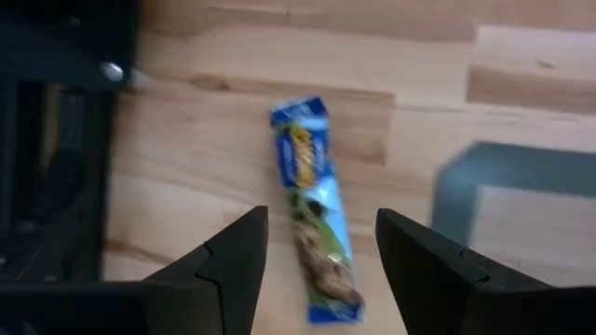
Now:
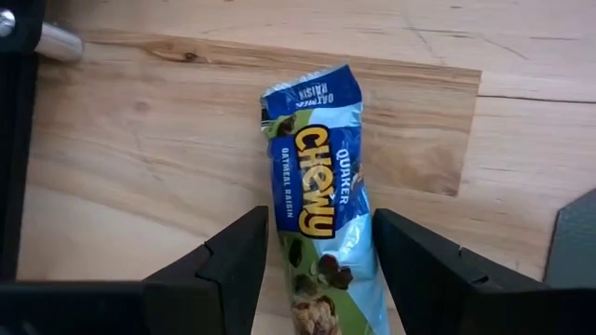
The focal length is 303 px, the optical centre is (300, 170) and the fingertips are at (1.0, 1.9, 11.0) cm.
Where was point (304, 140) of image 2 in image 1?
[297, 138]
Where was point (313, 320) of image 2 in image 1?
[306, 236]
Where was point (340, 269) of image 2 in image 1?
[320, 207]
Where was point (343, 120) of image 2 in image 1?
[319, 126]
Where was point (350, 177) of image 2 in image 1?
[324, 156]
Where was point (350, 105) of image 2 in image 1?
[323, 118]
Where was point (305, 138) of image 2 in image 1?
[298, 136]
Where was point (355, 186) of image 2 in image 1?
[326, 161]
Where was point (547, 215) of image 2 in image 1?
[432, 174]
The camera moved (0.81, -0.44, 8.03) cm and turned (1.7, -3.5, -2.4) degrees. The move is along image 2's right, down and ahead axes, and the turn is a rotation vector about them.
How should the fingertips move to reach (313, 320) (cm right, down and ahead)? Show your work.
Match in image 1: (306, 236)
Lens distortion: small
Without the rotation = (306, 236) rotated by (-1.7, 3.5, 2.4) degrees = (322, 246)
Disparity in y = 246 − 320 = -74 px
Pixels from centre = 246 − 170 = 76 px
Depth = (focal length × move down − pixels from centre × move ahead) ÷ disparity = (303 × (-0.44) − 76 × 8.03) ÷ (-74) = (-133.32 − 610.28) ÷ (-74) = -743.6 ÷ (-74) = 10.0 cm
Right of the camera = (x − centre x) × depth ÷ focal length = (313 − 300) × 10.0 ÷ 303 = 0.4 cm
Down from the camera = (y − centre y) × depth ÷ focal length = (320 − 170) × 10.0 ÷ 303 = 5.0 cm
From the fingertips = (right, down, depth) − fingertips = (0.4, 5.0, 10.0) − (1.0, 1.9, 11.0) = (-0.6, 3.1, -1.0) cm
Is that point where the fingertips would close? no
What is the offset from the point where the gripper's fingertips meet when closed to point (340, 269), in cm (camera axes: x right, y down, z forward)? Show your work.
Match in image 1: (320, 207)
Lens distortion: small
Without the rotation = (320, 207) rotated by (-1.7, 3.5, 2.4) degrees = (337, 218)
Disparity in y = 218 − 269 = -51 px
Pixels from centre = 218 − 170 = 48 px
Depth = (focal length × move down − pixels from centre × move ahead) ÷ disparity = (303 × (-0.44) − 48 × 8.03) ÷ (-51) = (-133.32 − 385.44) ÷ (-51) = -518.76 ÷ (-51) = 10.2 cm
Right of the camera = (x − centre x) × depth ÷ focal length = (340 − 300) × 10.2 ÷ 303 = 1.3 cm
Down from the camera = (y − centre y) × depth ÷ focal length = (269 − 170) × 10.2 ÷ 303 = 3.3 cm
From the fingertips = (right, down, depth) − fingertips = (1.3, 3.3, 10.2) − (1.0, 1.9, 11.0) = (0.3, 1.4, -0.8) cm
Is that point where the fingertips would close? maybe
